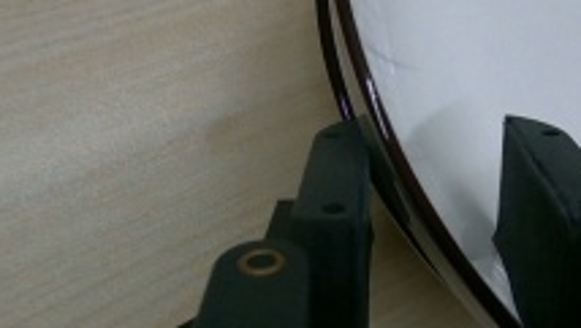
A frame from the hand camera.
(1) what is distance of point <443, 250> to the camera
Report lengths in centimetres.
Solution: 8.3 centimetres
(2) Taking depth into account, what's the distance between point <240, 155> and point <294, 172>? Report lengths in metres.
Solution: 0.014 metres
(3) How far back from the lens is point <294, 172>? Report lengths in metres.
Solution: 0.147 metres
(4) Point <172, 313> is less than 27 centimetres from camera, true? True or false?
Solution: True
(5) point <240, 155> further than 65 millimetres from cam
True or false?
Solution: True
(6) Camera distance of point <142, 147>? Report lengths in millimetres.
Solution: 141 millimetres
